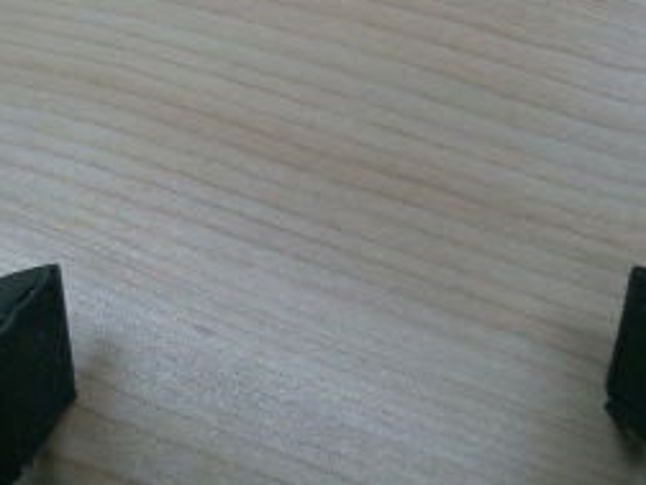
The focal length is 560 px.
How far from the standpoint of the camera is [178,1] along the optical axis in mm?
137

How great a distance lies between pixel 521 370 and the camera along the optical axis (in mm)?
98

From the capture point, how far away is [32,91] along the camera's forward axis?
0.122 metres

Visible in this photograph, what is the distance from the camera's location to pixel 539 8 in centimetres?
14.0

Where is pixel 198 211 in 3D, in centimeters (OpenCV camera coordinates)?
(-2.5, -0.6, 11.0)

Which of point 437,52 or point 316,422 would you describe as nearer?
point 316,422

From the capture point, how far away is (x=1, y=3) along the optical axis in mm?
135

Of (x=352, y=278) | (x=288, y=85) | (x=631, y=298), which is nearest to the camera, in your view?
(x=631, y=298)

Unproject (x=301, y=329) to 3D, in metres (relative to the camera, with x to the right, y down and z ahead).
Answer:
(-0.004, 0.016, 0.100)

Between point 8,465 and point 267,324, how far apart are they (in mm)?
46

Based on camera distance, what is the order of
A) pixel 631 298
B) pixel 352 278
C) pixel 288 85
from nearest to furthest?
pixel 631 298
pixel 352 278
pixel 288 85

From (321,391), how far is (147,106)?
0.073m

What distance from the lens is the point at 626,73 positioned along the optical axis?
131 millimetres

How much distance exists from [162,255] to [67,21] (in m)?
0.070

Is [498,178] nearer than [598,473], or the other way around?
[598,473]

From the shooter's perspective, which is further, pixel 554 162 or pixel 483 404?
pixel 554 162

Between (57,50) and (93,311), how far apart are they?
6.8 cm

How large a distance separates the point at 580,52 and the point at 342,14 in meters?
0.057

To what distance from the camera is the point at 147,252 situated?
10.5cm

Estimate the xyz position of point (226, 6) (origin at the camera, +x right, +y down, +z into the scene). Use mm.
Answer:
(-24, -58, 137)

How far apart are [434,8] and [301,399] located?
0.329 feet

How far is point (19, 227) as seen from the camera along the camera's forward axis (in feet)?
0.349

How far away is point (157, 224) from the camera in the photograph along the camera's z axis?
0.108 meters
